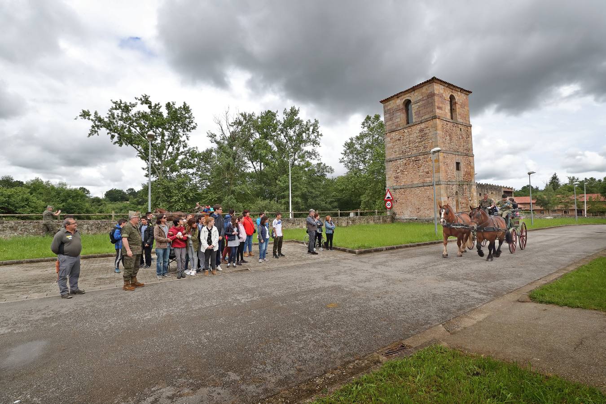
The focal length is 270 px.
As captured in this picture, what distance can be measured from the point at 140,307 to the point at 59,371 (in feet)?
7.27

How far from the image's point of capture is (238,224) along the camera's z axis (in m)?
9.63

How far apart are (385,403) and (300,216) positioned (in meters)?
29.8

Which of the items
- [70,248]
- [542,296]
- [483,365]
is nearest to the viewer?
[483,365]

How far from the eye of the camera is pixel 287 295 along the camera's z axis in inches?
226

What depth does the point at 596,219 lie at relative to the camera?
45.1m

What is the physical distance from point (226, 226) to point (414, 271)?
19.9ft

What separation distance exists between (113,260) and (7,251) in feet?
16.1

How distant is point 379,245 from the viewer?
1225cm

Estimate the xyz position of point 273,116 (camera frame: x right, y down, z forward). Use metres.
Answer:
(-4.36, -12.67, 40.66)

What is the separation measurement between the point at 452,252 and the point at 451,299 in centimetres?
676

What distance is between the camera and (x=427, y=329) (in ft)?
13.0

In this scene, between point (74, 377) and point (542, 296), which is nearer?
point (74, 377)

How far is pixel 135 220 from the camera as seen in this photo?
23.7ft

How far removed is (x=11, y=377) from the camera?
9.72 feet

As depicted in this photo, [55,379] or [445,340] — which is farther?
[445,340]

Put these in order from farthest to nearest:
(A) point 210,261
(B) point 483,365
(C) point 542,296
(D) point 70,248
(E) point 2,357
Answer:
1. (A) point 210,261
2. (D) point 70,248
3. (C) point 542,296
4. (E) point 2,357
5. (B) point 483,365

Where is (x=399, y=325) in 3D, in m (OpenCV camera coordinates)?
(1.45, 1.85, 4.11)

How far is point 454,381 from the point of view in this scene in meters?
2.56

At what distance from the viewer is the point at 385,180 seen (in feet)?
116

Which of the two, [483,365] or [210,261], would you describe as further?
[210,261]

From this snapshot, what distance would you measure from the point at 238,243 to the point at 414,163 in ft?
70.3

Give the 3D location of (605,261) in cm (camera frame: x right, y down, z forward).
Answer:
(869, 172, 789)
